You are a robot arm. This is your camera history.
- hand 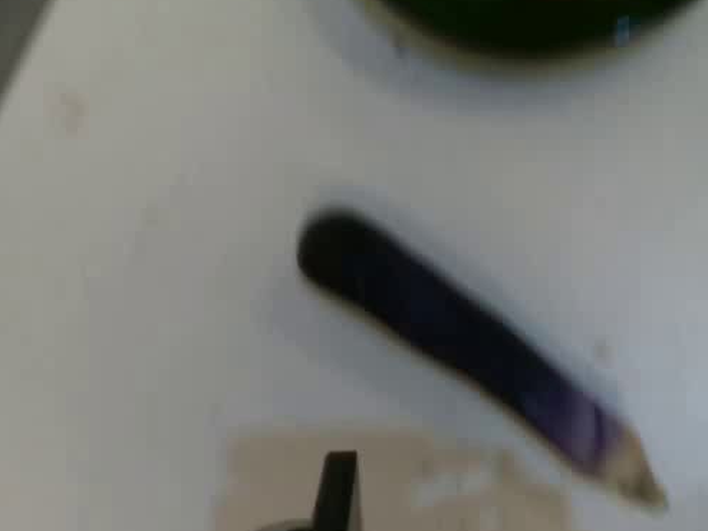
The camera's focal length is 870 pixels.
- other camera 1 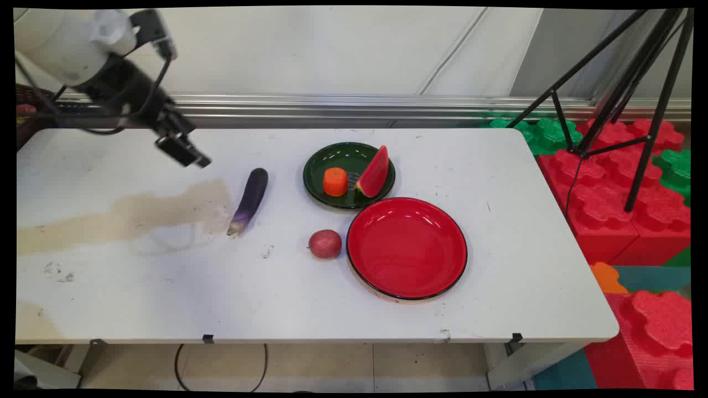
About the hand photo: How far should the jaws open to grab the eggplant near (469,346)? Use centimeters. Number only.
3.2
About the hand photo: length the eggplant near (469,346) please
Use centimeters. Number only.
20.2
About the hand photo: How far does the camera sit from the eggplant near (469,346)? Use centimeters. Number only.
39.6
